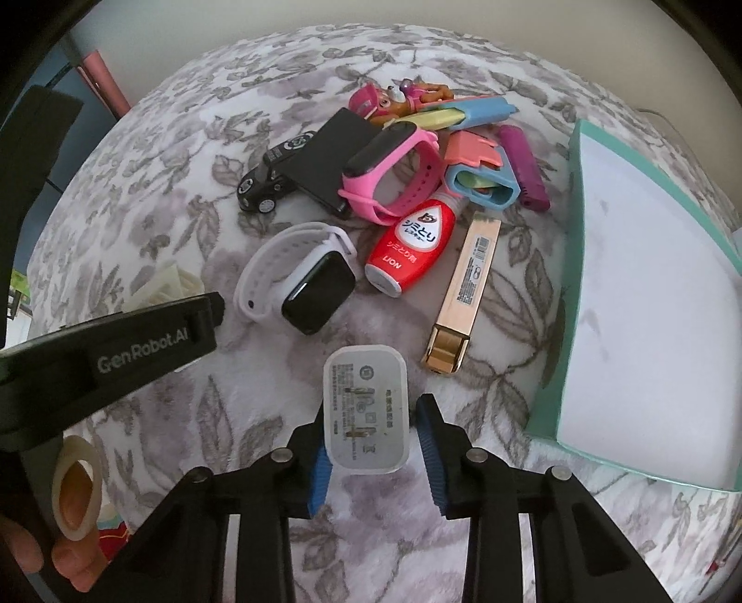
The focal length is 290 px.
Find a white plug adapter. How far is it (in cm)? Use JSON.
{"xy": [366, 410], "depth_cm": 8.8}
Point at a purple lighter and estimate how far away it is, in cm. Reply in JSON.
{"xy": [524, 167], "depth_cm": 14.8}
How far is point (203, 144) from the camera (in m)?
0.20
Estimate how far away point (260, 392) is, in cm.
13.3
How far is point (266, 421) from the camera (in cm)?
12.9
